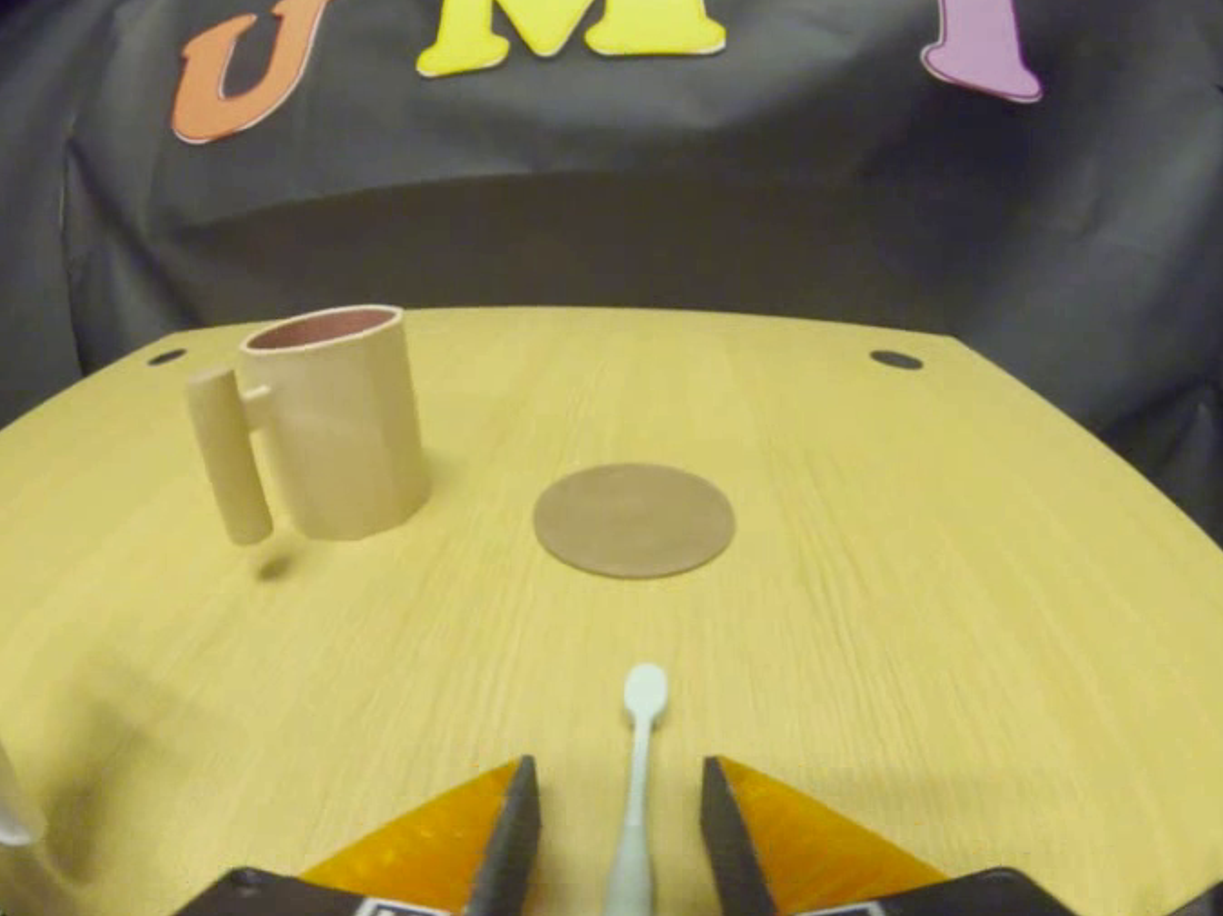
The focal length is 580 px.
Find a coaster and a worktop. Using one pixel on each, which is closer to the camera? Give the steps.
Coaster: at (634, 519), depth ≈ 25.1 cm
Worktop: at (951, 603), depth ≈ 20.3 cm
Comparison: 20.3 < 25.1
Answer: worktop
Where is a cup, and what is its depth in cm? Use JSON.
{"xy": [336, 419], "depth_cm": 19.9}
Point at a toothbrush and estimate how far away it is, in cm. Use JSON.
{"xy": [625, 909], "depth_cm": 10.4}
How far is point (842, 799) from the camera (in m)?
0.13
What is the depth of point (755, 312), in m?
0.62
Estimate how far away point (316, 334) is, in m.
0.23
